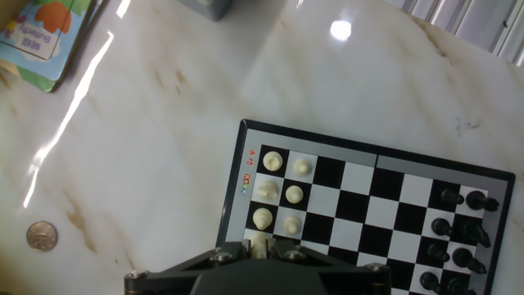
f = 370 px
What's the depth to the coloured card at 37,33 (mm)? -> 288
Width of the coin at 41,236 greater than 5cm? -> nope
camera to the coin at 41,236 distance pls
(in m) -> 0.304
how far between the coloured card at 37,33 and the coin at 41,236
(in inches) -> 6.4
